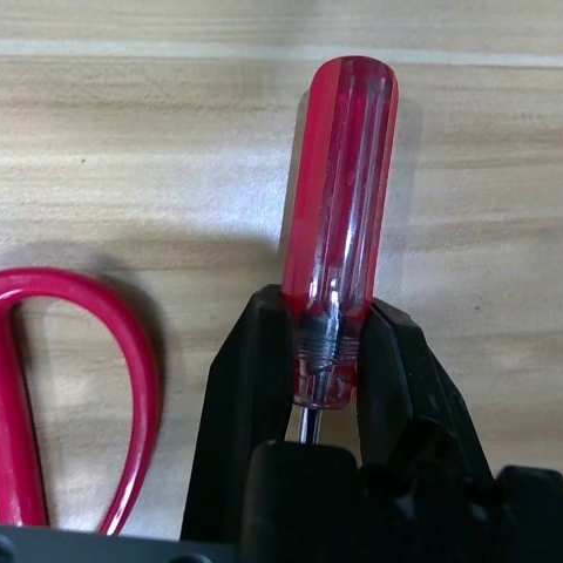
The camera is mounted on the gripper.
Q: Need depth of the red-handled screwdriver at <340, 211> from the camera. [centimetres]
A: From the viewpoint of this photo, the red-handled screwdriver at <340, 211> is 10.3cm away.
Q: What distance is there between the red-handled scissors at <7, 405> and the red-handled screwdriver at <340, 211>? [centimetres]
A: The red-handled scissors at <7, 405> and the red-handled screwdriver at <340, 211> are 9.1cm apart.
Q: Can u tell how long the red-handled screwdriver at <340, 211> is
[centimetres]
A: The span of the red-handled screwdriver at <340, 211> along its longest direction is 7.8cm.
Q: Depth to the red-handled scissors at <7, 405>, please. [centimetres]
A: From the look of it, the red-handled scissors at <7, 405> are 11.1cm from the camera.
